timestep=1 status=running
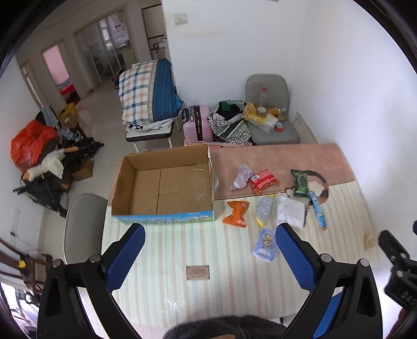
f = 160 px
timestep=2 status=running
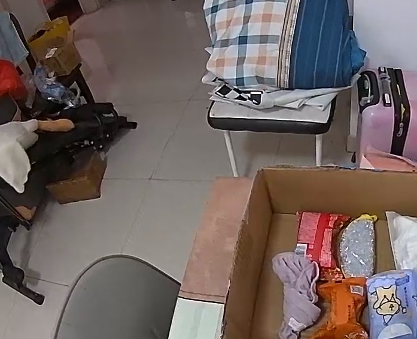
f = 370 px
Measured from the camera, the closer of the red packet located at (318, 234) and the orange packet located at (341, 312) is the orange packet.
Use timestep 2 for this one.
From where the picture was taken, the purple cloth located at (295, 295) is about 435 mm away.
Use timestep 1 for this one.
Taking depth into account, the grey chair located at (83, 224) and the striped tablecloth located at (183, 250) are 417 mm apart.
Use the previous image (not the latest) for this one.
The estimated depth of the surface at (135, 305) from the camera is 375 mm.
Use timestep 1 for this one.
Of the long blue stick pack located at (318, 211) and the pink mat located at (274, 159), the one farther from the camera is the pink mat.
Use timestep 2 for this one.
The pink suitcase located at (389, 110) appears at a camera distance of 1016 mm.
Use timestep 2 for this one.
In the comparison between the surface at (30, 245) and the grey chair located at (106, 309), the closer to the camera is the grey chair located at (106, 309).
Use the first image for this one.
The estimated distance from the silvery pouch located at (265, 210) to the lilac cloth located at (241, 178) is 144 mm.
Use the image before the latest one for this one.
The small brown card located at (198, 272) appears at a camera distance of 445 mm.
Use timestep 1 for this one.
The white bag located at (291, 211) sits 482 mm from the camera.
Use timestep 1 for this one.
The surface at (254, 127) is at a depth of 1185 mm.
